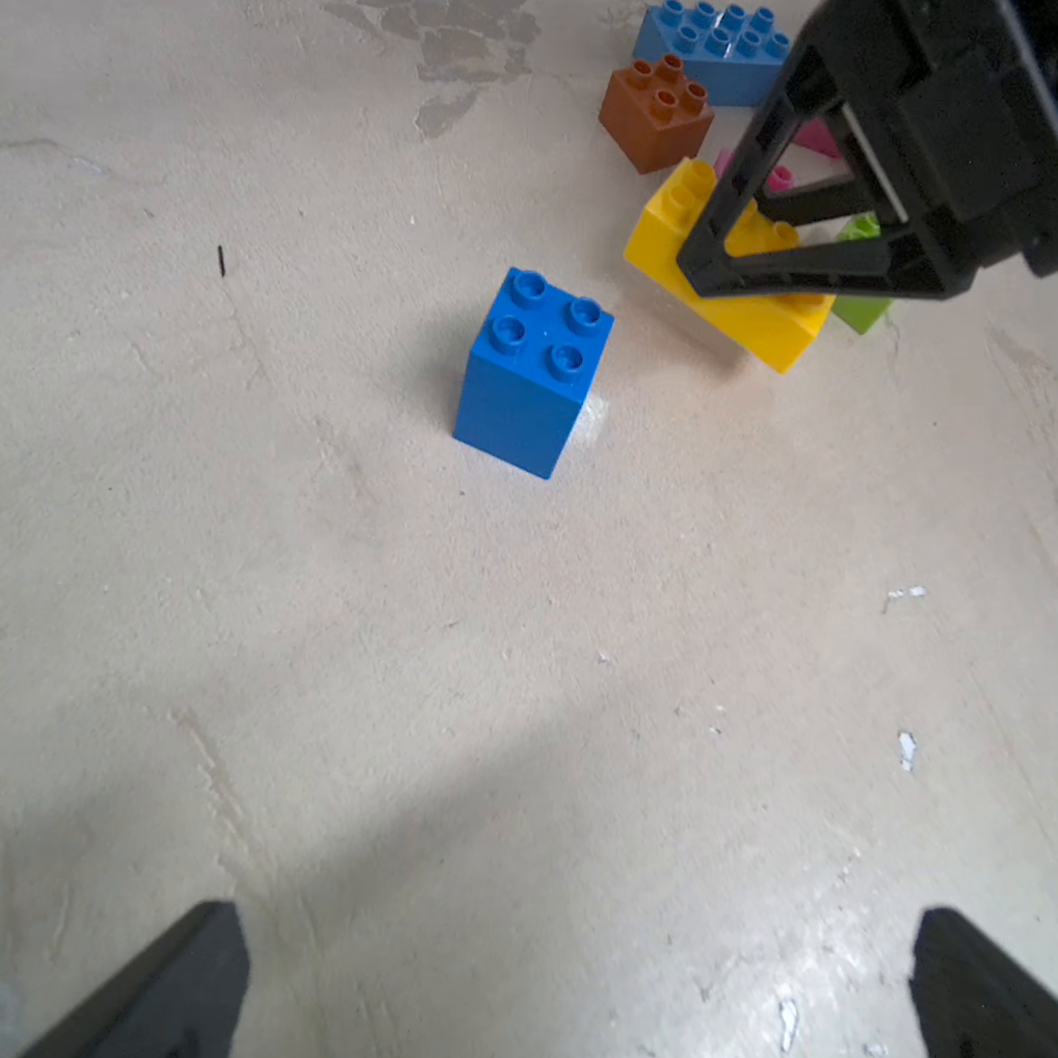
1. Can I get the width of the brick near (x=538, y=349) (cm)?
3.1cm
2. distance from camera to the brick near (x=538, y=349) (cm)?
18.0cm
